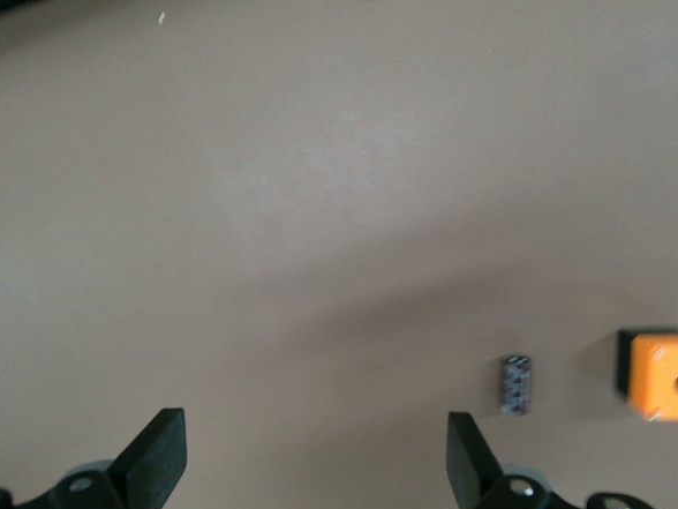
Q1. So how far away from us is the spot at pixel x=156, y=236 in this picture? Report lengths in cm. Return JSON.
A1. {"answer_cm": 51.8}

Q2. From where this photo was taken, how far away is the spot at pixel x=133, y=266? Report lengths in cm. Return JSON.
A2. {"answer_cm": 52.4}

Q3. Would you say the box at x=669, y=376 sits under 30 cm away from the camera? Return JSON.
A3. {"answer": false}

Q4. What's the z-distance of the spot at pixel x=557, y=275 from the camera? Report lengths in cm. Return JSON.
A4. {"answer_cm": 49.8}

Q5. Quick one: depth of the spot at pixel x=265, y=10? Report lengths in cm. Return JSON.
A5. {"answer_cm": 48.1}

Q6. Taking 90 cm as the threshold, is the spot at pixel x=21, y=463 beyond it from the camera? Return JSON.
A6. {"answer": false}

